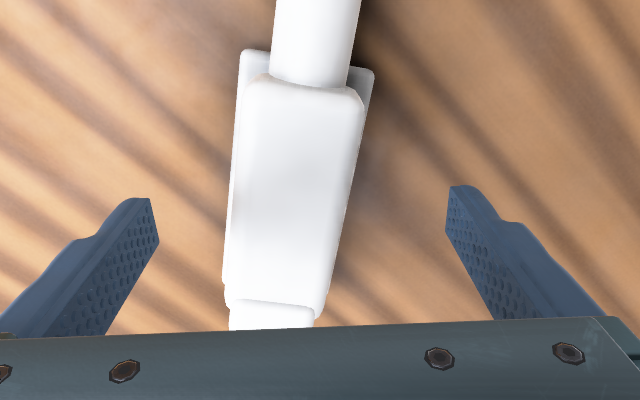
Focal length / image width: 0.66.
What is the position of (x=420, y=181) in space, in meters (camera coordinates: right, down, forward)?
(0.053, -0.010, 0.228)

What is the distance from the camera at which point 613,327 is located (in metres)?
0.089

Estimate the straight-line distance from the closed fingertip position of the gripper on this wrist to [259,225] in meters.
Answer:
0.024

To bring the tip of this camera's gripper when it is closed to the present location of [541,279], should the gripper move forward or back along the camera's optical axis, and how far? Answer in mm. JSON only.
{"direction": "back", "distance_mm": 58}

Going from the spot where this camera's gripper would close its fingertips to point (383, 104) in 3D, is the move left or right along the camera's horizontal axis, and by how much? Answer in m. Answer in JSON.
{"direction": "right", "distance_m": 0.038}

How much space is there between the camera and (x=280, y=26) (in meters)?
0.159

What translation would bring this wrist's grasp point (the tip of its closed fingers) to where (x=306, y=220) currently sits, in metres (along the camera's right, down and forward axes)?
(0.002, 0.003, 0.014)

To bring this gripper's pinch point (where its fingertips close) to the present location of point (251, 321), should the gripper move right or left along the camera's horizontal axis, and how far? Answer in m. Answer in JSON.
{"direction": "left", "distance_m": 0.024}

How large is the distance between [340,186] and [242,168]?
40mm

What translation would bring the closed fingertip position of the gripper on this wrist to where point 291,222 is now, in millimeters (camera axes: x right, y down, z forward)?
(-5, 4, 14)

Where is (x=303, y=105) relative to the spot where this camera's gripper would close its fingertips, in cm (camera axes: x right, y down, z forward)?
(0.1, -4.0, -0.6)

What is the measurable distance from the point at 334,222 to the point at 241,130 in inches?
2.10

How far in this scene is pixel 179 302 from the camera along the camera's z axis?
26.2 centimetres

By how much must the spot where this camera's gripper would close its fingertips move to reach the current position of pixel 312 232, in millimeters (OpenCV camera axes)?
(4, 8, 16)

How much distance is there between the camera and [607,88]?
0.207m

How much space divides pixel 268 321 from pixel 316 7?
0.438 feet

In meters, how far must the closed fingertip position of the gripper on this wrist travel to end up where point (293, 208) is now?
0.012

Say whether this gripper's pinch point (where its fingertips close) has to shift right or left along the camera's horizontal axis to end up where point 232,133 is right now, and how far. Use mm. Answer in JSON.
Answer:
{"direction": "left", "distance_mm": 37}

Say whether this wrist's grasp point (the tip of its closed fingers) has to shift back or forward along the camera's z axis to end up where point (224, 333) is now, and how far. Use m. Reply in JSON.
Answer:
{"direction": "back", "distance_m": 0.088}

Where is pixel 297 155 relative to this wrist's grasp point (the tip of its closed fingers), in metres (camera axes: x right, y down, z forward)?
(-0.002, -0.023, 0.002)
